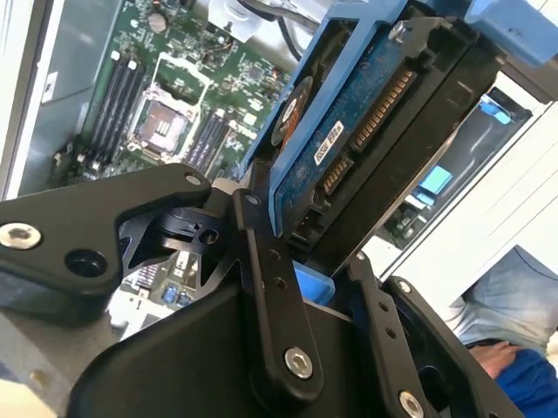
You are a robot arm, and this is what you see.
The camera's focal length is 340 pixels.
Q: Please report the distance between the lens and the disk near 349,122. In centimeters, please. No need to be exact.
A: 10 cm
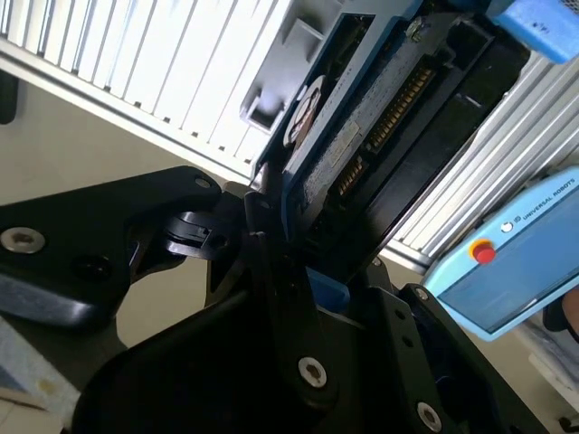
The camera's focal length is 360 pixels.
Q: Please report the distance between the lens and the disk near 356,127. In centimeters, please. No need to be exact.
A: 11 cm
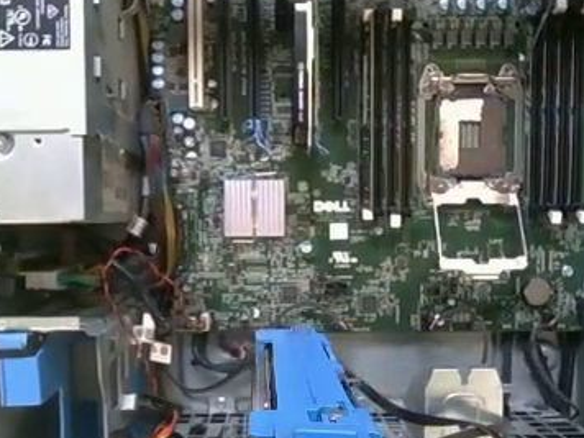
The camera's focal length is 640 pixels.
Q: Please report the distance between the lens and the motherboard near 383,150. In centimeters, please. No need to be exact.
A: 48 cm
